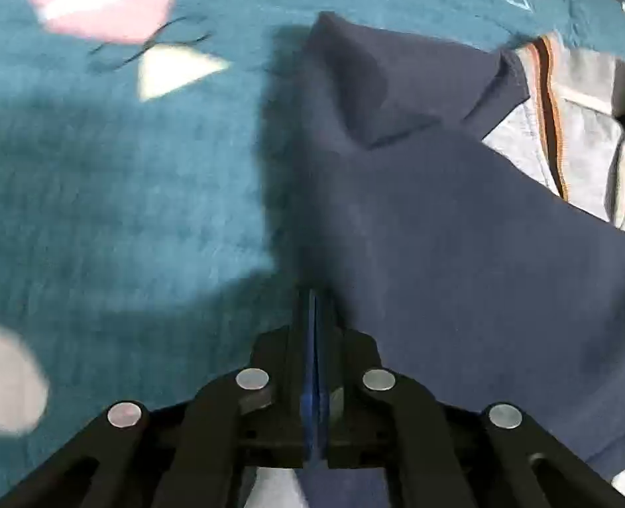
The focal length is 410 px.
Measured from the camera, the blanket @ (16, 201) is 11 centimeters away.
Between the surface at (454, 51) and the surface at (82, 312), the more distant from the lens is the surface at (454, 51).
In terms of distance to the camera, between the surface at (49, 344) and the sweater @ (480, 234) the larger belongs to the sweater @ (480, 234).
